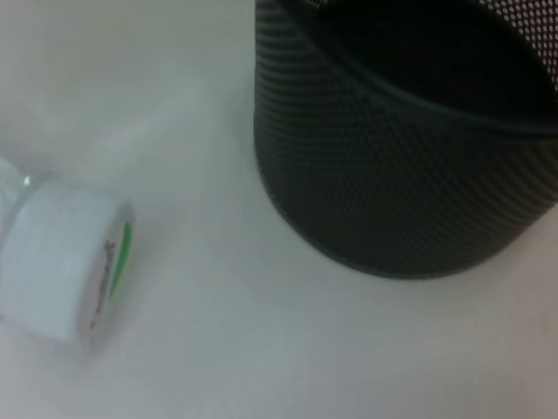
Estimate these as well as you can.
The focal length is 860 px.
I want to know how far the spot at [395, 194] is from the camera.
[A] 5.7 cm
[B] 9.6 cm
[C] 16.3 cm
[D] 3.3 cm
C
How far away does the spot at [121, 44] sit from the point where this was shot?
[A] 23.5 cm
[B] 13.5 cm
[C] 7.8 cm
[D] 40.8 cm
A
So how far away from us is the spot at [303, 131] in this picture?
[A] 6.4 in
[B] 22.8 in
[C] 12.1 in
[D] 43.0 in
A
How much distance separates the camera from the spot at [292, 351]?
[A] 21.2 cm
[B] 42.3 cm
A
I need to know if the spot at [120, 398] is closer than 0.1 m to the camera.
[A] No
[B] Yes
A
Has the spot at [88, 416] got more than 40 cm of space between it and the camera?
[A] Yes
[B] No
B
